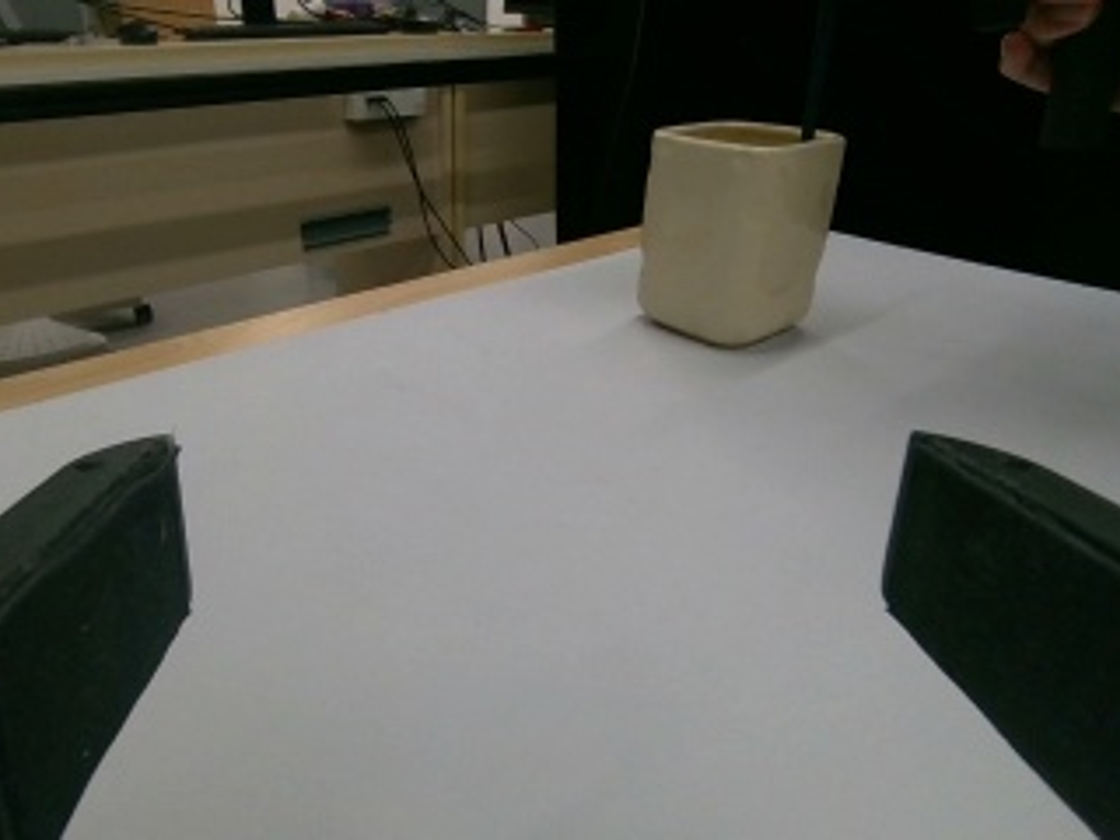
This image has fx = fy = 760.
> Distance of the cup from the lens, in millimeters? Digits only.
373
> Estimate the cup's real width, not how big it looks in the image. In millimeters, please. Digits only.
98
